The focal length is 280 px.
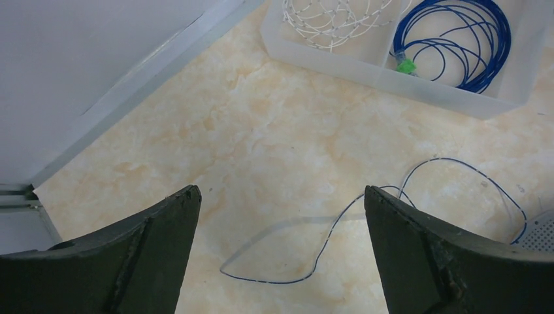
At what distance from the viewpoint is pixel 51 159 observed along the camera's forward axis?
0.413m

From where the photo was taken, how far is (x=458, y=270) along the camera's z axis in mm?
70

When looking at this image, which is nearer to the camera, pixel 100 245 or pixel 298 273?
pixel 100 245

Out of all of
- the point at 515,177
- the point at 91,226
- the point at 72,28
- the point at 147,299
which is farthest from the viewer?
the point at 91,226

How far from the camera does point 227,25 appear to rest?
395mm

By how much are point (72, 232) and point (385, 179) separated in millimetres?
425

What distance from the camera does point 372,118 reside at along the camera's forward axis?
0.351 meters

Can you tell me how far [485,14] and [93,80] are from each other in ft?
1.646

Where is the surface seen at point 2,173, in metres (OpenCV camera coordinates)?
(-0.385, 0.022, 0.386)

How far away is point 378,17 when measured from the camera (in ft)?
1.168

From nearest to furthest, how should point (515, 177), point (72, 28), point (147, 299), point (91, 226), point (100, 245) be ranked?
point (100, 245), point (147, 299), point (72, 28), point (515, 177), point (91, 226)

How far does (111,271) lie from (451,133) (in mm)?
367

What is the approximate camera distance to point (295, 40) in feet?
1.215

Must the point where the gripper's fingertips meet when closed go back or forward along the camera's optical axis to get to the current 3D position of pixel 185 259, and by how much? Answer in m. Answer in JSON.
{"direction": "back", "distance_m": 0.021}

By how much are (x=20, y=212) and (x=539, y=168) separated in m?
0.693

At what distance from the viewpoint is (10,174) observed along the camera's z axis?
39.6 cm

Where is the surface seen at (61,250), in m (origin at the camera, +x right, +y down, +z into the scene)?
(-0.051, 0.022, 0.065)

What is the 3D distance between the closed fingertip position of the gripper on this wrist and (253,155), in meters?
0.221

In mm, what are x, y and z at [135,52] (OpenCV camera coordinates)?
(-194, -139, 372)

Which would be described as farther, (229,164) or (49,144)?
(49,144)

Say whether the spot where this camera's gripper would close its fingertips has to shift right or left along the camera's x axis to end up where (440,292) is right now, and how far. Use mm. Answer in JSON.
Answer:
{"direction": "right", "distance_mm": 44}

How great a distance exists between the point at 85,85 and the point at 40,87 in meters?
0.048

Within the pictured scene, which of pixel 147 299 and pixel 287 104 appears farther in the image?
pixel 287 104

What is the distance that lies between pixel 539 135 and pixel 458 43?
14.2 centimetres

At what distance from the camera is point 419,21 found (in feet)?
1.156

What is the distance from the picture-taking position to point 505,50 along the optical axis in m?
0.326

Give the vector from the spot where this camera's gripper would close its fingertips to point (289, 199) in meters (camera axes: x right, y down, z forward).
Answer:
(0.009, 0.033, 0.204)
